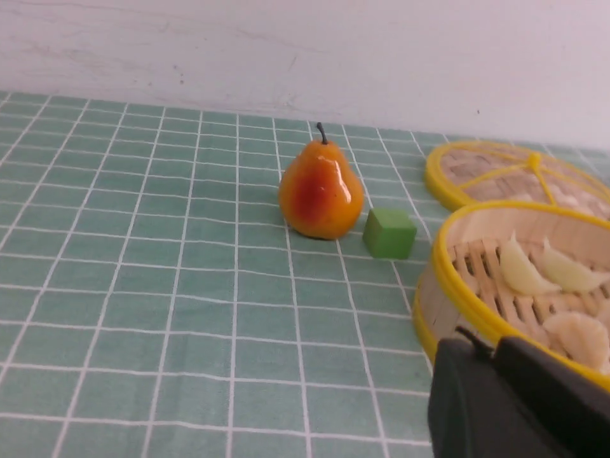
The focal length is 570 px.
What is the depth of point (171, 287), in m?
0.45
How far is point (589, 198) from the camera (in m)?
0.62
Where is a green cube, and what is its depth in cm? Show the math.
Position in the image: (390, 229)
Edges: (363, 232), (415, 235)
Span in the image = √((415 − 363)² + (235 − 232)²) = 52 px
Physical span ≈ 4.6 cm
Depth = focal length × physical span ÷ span in the image = 570 × 4.6 ÷ 52 = 50.4 cm
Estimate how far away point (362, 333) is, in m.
0.43
